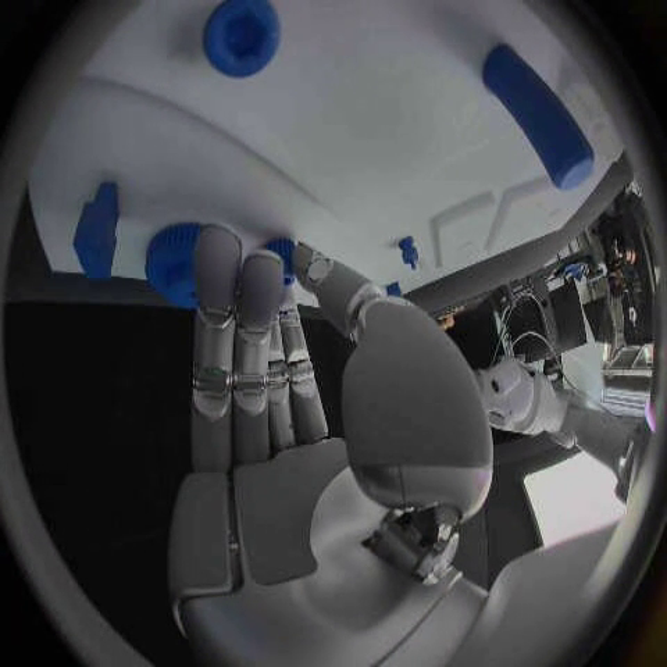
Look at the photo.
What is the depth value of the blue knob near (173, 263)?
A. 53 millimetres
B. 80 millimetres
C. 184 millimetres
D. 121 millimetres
B
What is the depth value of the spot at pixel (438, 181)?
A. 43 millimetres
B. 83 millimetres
B
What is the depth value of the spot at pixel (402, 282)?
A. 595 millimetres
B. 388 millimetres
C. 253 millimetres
C
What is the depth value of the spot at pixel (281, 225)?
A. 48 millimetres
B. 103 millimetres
B
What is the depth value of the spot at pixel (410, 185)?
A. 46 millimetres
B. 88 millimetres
B
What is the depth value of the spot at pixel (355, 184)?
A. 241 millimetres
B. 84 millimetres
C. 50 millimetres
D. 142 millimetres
B
